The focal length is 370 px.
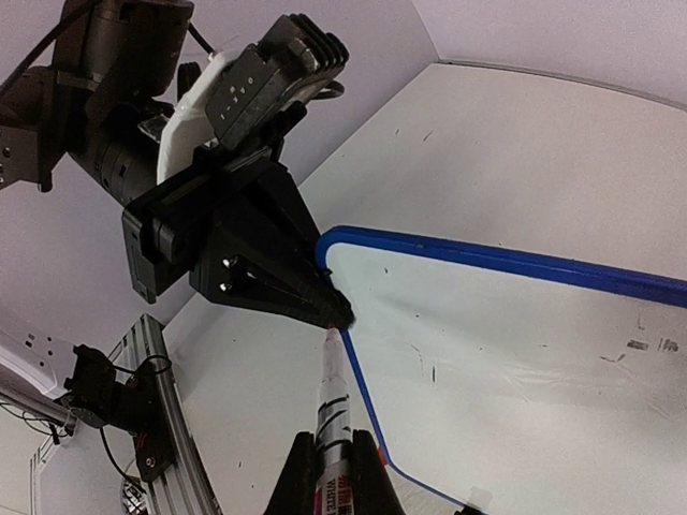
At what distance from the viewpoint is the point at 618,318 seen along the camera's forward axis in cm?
8.1

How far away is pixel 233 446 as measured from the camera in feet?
1.22

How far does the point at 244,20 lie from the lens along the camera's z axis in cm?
46.1

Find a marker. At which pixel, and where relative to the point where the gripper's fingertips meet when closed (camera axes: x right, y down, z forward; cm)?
(334,402), offset (-0.3, -0.9, 1.0)

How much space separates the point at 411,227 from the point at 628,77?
1.286ft

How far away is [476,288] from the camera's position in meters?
0.11

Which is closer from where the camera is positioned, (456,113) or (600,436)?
(600,436)

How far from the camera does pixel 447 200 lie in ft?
1.37

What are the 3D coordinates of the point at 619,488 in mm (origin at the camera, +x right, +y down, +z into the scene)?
(123, 99, 105)

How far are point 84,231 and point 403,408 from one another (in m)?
0.53

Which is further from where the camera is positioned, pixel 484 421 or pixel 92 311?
pixel 92 311

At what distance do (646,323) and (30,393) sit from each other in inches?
32.88

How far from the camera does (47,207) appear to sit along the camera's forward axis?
436 mm

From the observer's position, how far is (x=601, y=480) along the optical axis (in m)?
0.11

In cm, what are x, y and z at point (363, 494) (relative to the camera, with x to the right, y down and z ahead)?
(0.6, 5.2, 7.0)

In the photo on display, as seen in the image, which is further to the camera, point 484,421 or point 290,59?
point 484,421

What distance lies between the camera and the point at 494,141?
43.2 cm

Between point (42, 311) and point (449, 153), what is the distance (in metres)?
0.69
